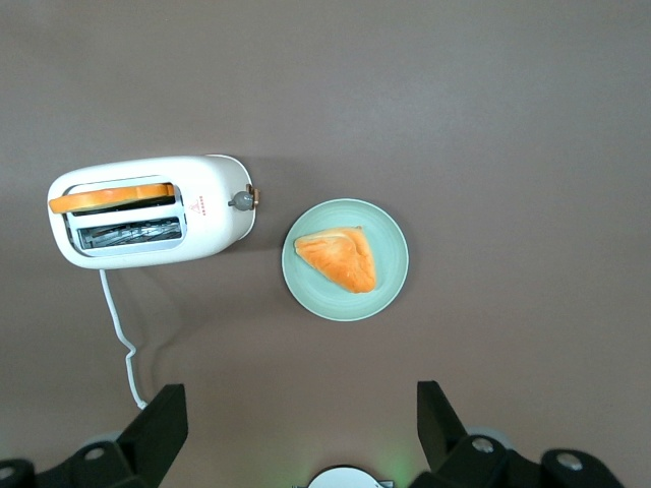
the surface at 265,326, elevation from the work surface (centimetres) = 0
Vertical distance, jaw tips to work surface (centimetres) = 48
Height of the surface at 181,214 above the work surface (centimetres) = 16
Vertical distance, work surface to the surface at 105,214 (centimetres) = 16
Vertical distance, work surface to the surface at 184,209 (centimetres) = 16
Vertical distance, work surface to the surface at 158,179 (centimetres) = 16
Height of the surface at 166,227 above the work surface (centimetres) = 15
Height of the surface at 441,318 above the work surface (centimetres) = 0
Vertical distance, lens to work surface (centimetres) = 62
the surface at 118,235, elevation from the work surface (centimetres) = 14
